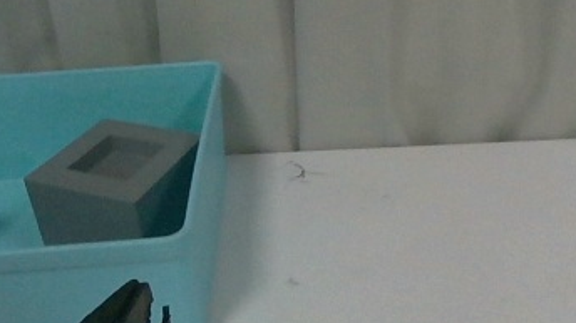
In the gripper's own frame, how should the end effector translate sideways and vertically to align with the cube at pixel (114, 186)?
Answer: Left 15.7cm and down 17.7cm
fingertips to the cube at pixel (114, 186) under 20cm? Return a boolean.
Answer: False
